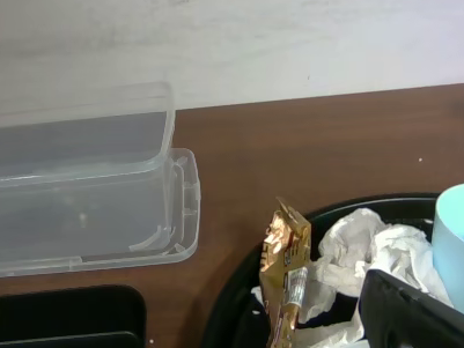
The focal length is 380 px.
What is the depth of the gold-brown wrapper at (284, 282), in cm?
26.2
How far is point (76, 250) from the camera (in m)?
0.346
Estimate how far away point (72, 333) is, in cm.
27.9
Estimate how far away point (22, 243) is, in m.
0.342
